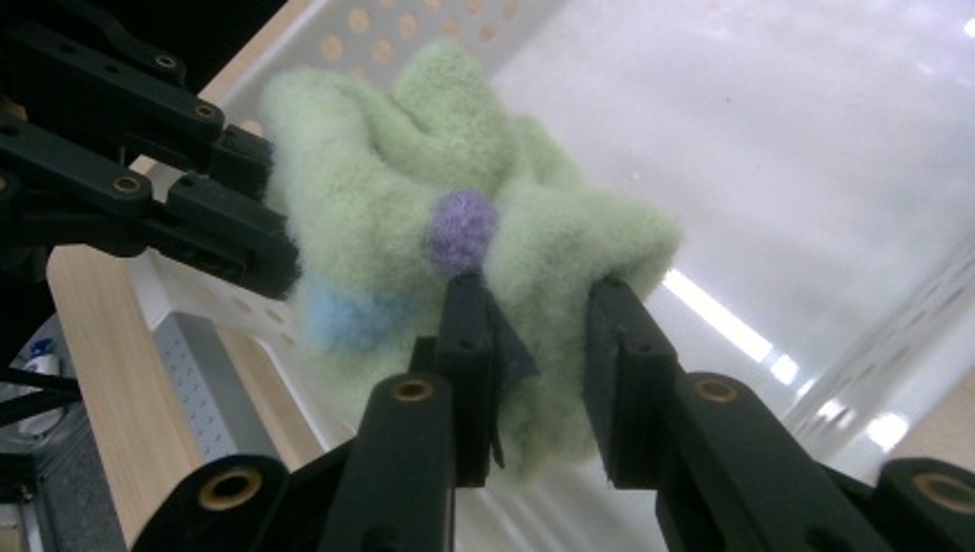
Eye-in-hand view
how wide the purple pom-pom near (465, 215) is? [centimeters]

1.1 centimeters

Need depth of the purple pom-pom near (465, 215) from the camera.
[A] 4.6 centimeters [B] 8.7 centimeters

B

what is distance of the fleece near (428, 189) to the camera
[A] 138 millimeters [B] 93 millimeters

B

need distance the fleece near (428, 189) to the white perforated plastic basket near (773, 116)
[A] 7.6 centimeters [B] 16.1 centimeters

B

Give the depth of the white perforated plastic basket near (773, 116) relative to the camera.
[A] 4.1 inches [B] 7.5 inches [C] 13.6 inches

B

